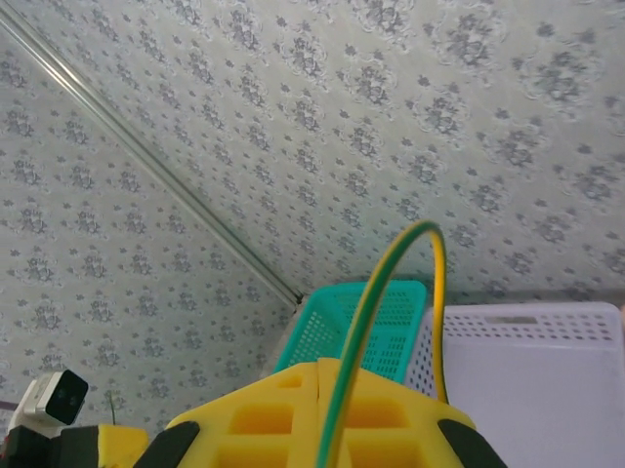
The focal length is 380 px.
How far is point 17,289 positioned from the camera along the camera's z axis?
0.65 meters

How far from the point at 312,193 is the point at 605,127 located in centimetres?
40.7

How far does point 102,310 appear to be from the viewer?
0.73m

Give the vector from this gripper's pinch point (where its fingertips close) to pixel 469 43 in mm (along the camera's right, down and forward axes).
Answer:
(144, -214, 259)

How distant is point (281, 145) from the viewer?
595 mm

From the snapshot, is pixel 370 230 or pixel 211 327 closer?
pixel 370 230

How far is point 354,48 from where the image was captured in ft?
1.35

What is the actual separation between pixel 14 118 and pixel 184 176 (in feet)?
1.00

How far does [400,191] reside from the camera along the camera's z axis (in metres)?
0.55

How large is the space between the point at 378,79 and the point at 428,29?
78 mm

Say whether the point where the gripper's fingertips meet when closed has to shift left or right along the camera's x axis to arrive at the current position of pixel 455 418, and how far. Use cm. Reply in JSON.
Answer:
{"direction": "right", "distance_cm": 2.3}

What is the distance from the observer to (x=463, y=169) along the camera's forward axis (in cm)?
46.4

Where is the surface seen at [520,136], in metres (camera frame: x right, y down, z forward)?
(0.218, -0.104, 0.398)

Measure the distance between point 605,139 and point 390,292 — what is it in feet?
1.29

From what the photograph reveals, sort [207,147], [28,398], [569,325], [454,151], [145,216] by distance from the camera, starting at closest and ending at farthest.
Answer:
[28,398]
[454,151]
[569,325]
[207,147]
[145,216]

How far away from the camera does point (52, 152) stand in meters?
0.70

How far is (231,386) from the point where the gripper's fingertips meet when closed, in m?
0.90

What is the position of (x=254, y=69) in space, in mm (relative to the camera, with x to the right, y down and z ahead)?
(-78, -218, 501)

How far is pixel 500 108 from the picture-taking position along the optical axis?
385 mm

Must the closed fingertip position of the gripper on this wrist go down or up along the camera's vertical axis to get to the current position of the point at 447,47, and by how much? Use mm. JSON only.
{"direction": "up", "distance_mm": 216}

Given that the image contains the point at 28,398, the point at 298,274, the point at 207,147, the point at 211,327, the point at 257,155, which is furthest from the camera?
the point at 298,274

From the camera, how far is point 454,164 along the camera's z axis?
46.6 cm

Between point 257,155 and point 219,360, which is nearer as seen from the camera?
point 257,155

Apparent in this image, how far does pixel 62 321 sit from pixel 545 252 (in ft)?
2.62

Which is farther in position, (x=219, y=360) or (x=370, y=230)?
(x=219, y=360)

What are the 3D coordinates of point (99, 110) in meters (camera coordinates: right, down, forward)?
(-0.420, -0.242, 0.739)

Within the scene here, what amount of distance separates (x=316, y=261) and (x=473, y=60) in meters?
0.55
